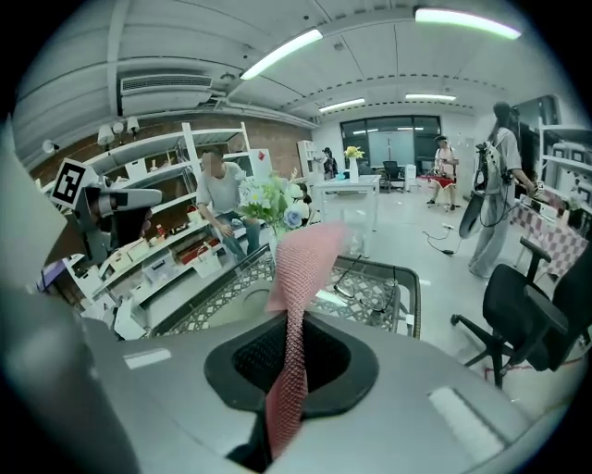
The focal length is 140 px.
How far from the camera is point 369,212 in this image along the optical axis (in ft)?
3.995

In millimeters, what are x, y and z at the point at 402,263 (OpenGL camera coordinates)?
(1138, -242, -1253)

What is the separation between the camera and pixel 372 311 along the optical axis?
29.3 cm

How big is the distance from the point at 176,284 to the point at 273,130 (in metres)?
4.170

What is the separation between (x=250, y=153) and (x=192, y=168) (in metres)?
1.036

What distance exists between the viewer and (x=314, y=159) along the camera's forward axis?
469.1cm

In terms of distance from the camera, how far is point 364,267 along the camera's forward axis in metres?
0.419

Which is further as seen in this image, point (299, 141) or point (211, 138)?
point (299, 141)

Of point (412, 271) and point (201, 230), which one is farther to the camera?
point (201, 230)

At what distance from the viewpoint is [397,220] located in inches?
82.83

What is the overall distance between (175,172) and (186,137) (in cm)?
58.1

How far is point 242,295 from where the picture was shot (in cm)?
34.0

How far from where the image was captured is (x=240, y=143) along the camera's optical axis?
8.384 ft

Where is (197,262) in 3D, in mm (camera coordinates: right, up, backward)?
(-1305, -293, -1629)

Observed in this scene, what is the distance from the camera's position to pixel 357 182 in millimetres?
1152

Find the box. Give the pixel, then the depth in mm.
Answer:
(242,299), 330 mm

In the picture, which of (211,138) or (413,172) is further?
(413,172)

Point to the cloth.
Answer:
(301, 269)

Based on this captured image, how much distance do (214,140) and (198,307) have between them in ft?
9.259
